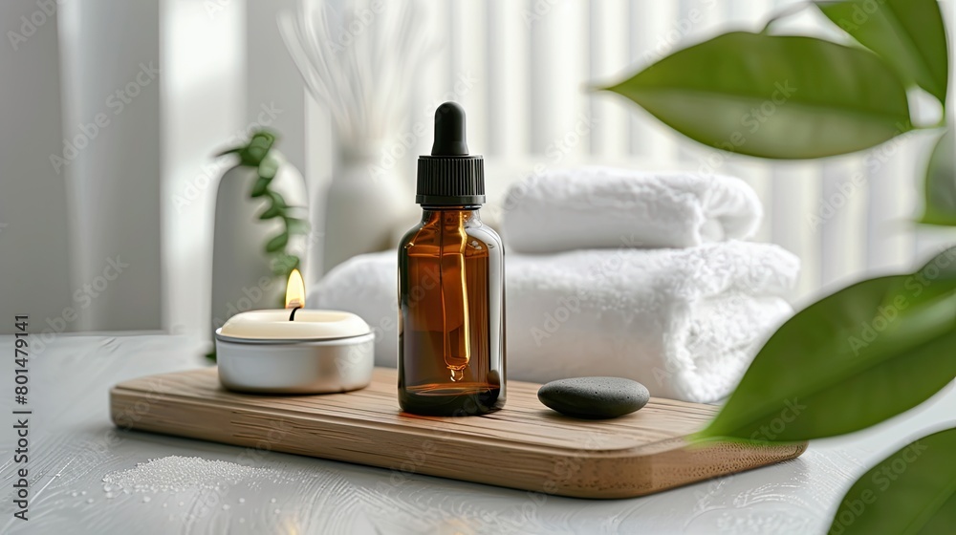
(1) Am I right that the amber glass dropper bottle is wider than 1.5 centimeters? (Y/N)
Solution: Y
(2) What's the camera's distance to the metal candle tin?
Solution: Maybe 49.3 centimeters.
(3) Tell me how far it is between the amber glass dropper bottle at pixel (450, 286) and the black smooth stone at pixel (594, 396).
Solution: It comes to 5.8 centimeters.
